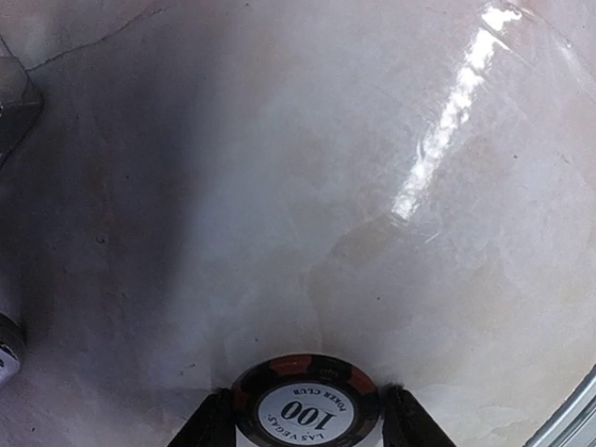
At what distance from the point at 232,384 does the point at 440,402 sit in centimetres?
5.9

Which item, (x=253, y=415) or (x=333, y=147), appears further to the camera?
(x=253, y=415)

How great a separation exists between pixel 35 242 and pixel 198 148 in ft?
0.17

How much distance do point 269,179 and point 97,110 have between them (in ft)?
0.13

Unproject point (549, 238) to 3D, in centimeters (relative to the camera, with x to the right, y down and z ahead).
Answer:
(6.1, 0.4, 7.8)

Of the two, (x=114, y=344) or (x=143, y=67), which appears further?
(x=114, y=344)

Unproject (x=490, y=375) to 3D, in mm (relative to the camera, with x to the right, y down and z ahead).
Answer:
(54, 43, 91)

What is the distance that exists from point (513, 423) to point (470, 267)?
0.224 ft

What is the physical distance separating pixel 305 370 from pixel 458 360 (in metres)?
0.04

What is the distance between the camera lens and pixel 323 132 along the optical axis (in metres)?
0.07

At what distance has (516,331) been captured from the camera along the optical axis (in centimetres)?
8.6

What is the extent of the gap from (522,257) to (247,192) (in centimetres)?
6.6

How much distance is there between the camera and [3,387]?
0.10m

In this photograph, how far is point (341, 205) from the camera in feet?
0.25

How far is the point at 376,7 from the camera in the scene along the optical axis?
0.06 metres

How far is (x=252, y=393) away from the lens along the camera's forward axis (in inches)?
3.56

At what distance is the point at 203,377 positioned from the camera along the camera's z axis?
92mm

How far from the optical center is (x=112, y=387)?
9.5 cm

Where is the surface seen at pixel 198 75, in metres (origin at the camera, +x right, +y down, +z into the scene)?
(-0.019, -0.029, 0.067)

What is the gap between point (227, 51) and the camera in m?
0.07
